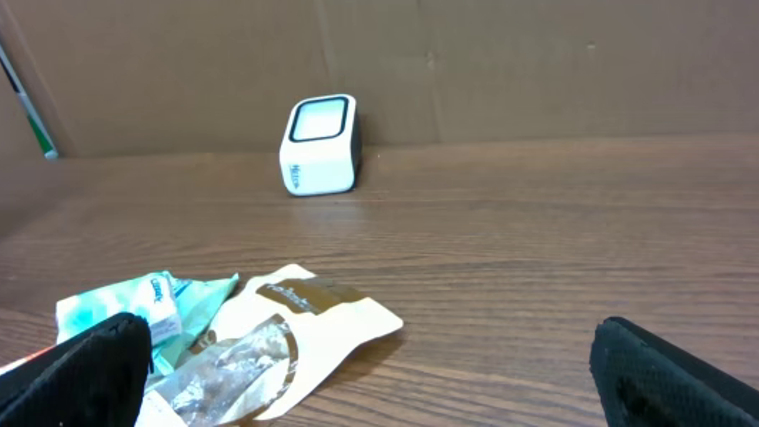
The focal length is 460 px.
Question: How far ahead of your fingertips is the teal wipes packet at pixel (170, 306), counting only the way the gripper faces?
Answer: 18.6 centimeters

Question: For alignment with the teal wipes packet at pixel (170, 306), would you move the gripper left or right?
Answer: left

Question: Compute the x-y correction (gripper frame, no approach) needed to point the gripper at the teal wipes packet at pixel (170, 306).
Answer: left 14.7 centimeters, then down 15.5 centimeters

